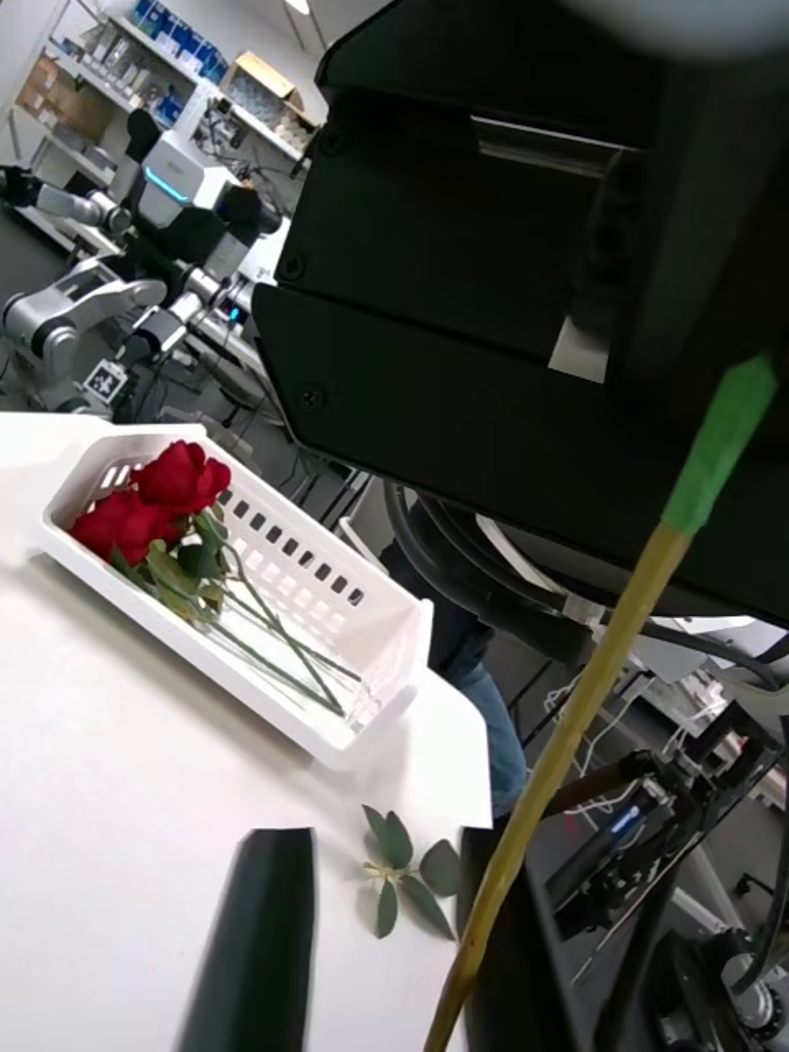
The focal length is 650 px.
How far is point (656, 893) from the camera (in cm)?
113.2
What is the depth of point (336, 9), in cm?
441.0
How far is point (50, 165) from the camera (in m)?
5.628
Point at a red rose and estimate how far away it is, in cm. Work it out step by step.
Pixel: (181, 477)
Edges: (152, 503), (213, 459)
Span in the image = √((213 - 152)² + (503 - 459)²) = 75 px
Actual span ≈ 7.4 cm
Distance = focal length × actual span / span in the image = 650 × 7.4 / 75 = 64.1 cm
